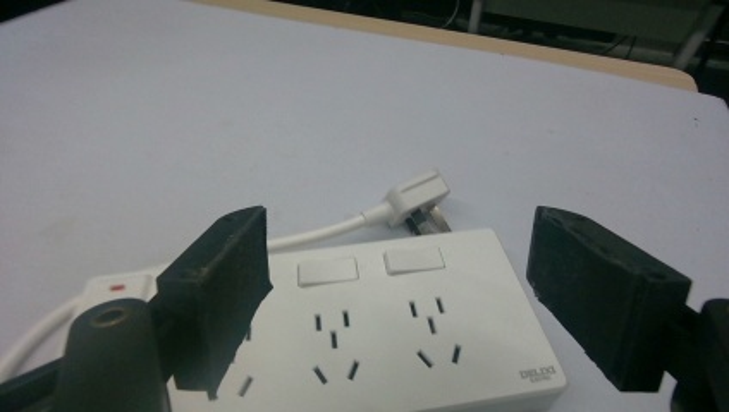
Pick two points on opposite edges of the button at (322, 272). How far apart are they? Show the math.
Real size ≈ 2.8 cm
Edge pixels: (298, 274), (356, 270)
Size in the image = √((356 - 298)² + (274 - 270)²) = 58 px
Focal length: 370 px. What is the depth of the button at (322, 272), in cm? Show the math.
Distance = focal length · real size / size in the image = 370 · 2.8 / 58 = 17.9 cm
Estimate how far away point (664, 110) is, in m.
0.329
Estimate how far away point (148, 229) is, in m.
0.231
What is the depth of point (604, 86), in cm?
35.6
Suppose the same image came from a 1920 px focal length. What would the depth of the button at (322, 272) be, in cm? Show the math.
Distance = focal length · real size / size in the image = 1920 · 2.8 / 58 = 92.7 cm
